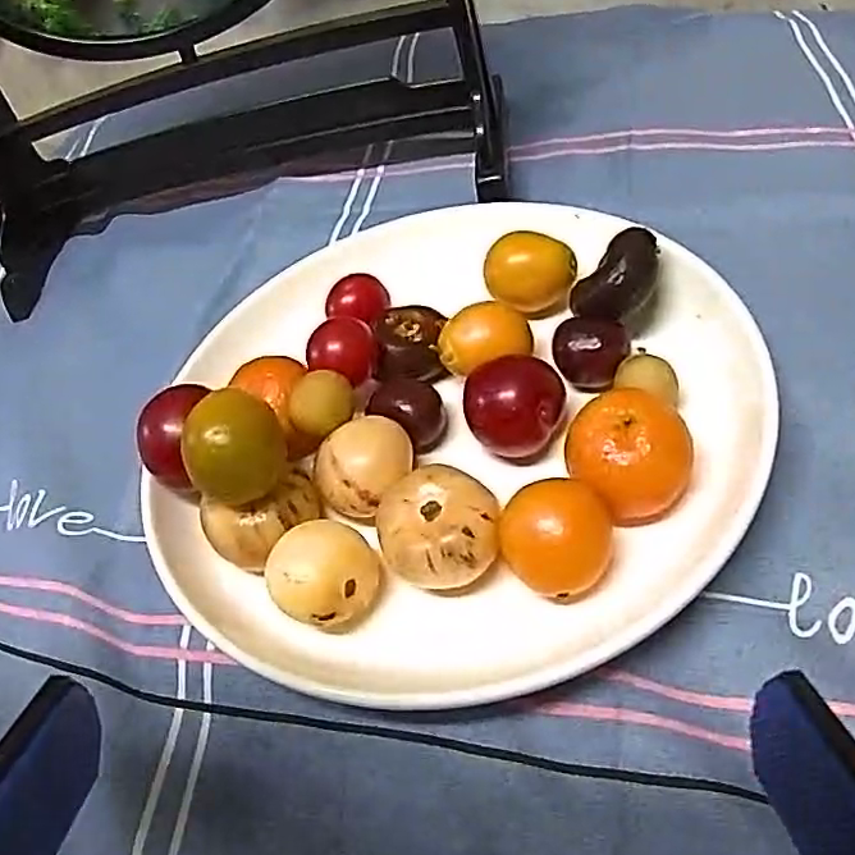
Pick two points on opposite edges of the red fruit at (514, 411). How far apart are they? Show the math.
Actual size ≈ 3.9 cm
Endpoints: (514, 356), (514, 460)
Size in pixels = 460 − 356 = 104 px
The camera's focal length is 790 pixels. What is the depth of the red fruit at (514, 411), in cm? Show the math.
Depth = focal length × actual size / size in pixels = 790 × 3.9 / 104 = 29.6 cm
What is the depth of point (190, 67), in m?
0.427
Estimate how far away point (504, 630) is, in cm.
26.4
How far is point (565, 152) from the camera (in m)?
0.440
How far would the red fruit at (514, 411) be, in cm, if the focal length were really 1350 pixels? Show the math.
Depth = focal length × actual size / size in pixels = 1350 × 3.9 / 104 = 50.6 cm
